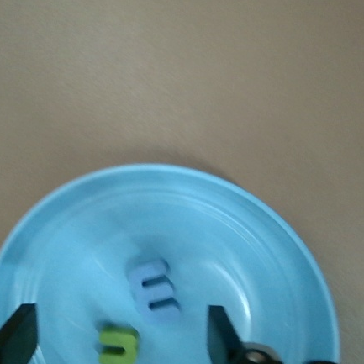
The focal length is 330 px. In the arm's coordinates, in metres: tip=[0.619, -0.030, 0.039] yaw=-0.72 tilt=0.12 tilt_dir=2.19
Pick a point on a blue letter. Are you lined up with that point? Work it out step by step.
Blue letter: pixel (152, 289)
Spot straight below the gripper: (132, 301)
Error right in the image ~ 0.013 m
Error up in the image ~ 0.009 m
Image right, in the arm's axes = (cos(yaw), sin(yaw)) = (cos(-0.72), sin(-0.72)) = (0.752, -0.659)
Image up, in the arm's axes = (-sin(yaw), cos(yaw)) = (0.659, 0.752)
Move = error right * image right + error up * image up = 0.013 * (0.752, -0.659) + 0.009 * (0.659, 0.752) = (0.016, -0.002) m
Target = tip + move = (0.619, -0.030) + (0.016, -0.002) = (0.635, -0.032) m
Distance to move = sqrt(0.016**2 + (-0.002)**2) = 0.016 m
Lined up (within 0.02 m)? 0.016 < 0.02, so yes
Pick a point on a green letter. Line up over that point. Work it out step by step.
Green letter: pixel (119, 345)
Spot straight below the gripper: (132, 301)
Error right in the image ~ -0.008 m
Error up in the image ~ -0.027 m
Image right, in the arm's axes = (cos(yaw), sin(yaw)) = (cos(-0.72), sin(-0.72)) = (0.752, -0.659)
Image up, in the arm's axes = (-sin(yaw), cos(yaw)) = (0.659, 0.752)
Move = error right * image right + error up * image up = -0.008 * (0.752, -0.659) + (-0.027) * (0.659, 0.752) = (-0.024, -0.015) m
Target = tip + move = (0.619, -0.030) + (-0.024, -0.015) = (0.595, -0.045) m
Distance to move = sqrt((-0.024)**2 + (-0.015)**2) = 0.028 m
Lined up to begin with (within 0.02 m)? 0.028 >= 0.02, so no
